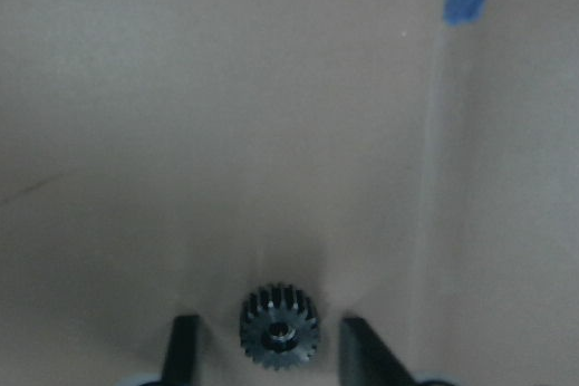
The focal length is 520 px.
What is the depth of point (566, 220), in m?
0.15
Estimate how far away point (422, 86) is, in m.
0.14
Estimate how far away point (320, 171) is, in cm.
14.7
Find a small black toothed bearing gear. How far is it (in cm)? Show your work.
Position in the image: (279, 318)
Endpoints: (274, 285), (283, 367)
Span in the image = √((283 - 274)² + (367 - 285)²) = 82 px
Real span ≈ 2.5 cm
Distance from the camera = focal length × real span / span in the image = 520 × 2.5 / 82 = 15.9 cm
